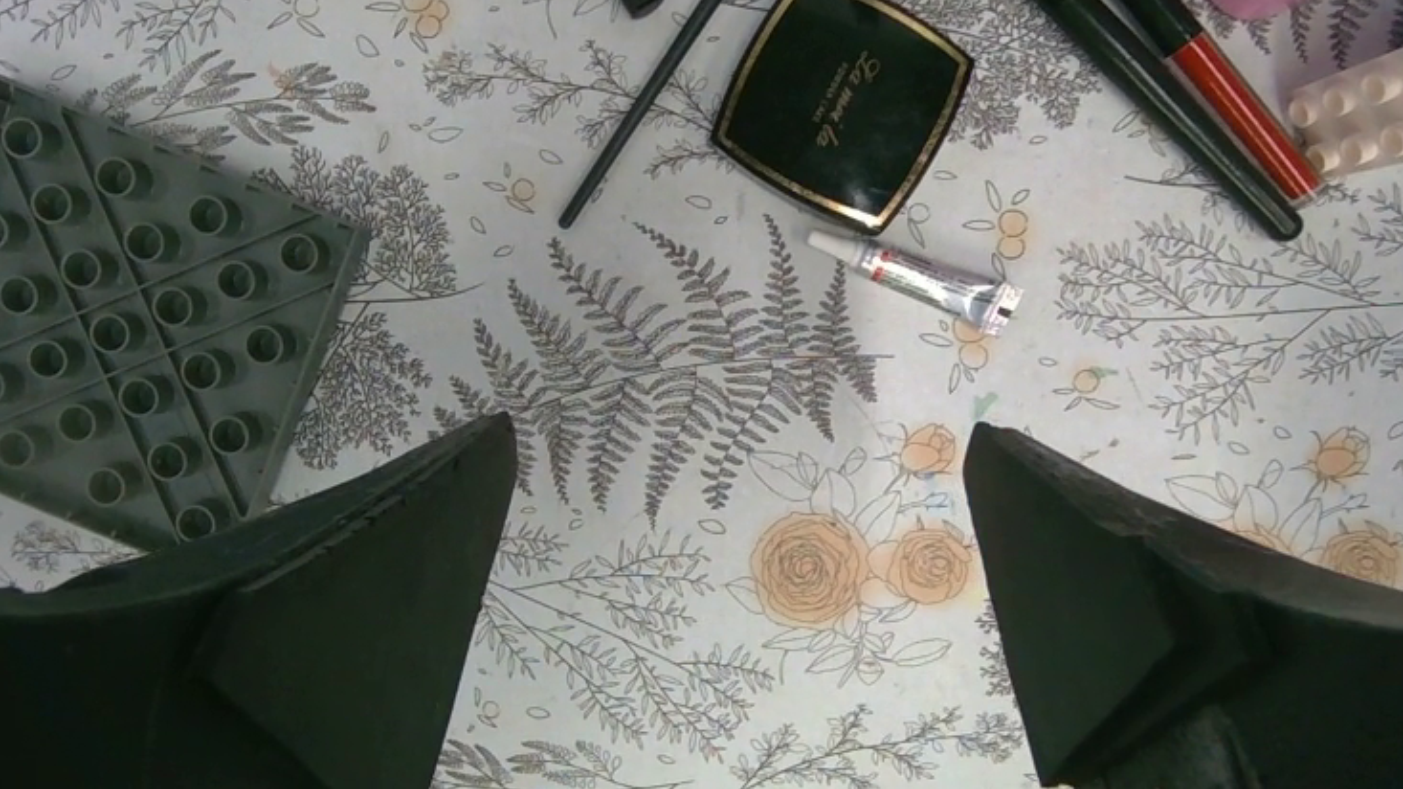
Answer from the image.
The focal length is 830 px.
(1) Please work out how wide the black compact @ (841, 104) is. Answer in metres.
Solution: 0.065 m
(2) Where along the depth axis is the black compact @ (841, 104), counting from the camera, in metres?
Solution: 0.252 m
